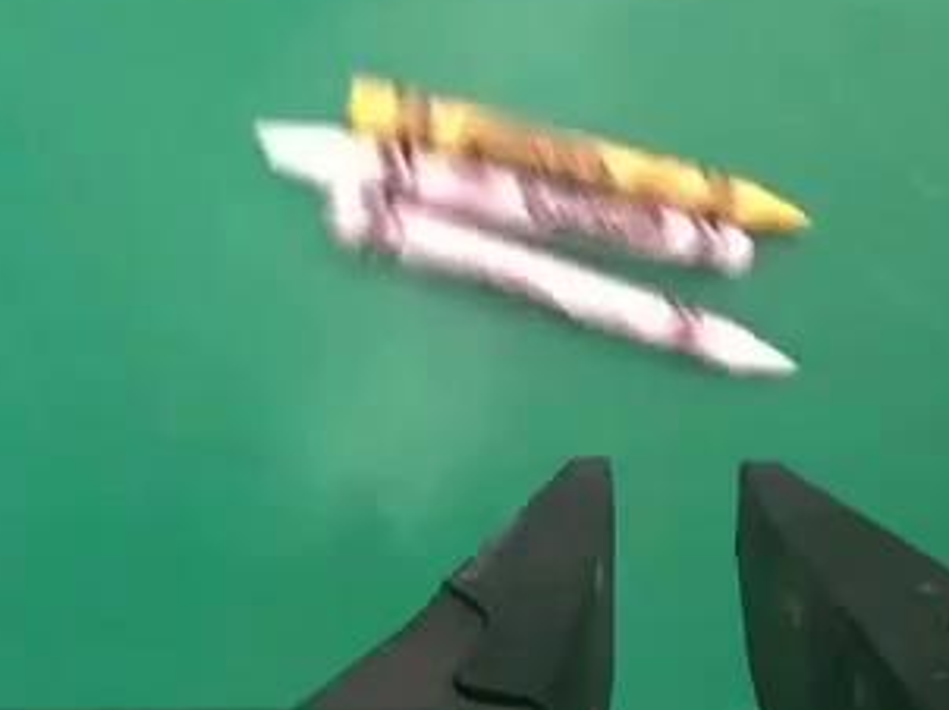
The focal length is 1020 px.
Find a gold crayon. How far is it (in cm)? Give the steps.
Pixel: (457, 127)
Opposite edges: (351, 102), (800, 211)
Size in the image = √((800 − 351)² + (211 − 102)²) = 462 px
Actual size ≈ 9.1 cm
Depth = focal length × actual size / size in the image = 1020 × 9.1 / 462 = 20.1 cm
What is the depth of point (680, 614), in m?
0.195
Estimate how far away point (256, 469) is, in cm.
17.5
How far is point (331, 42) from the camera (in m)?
0.188
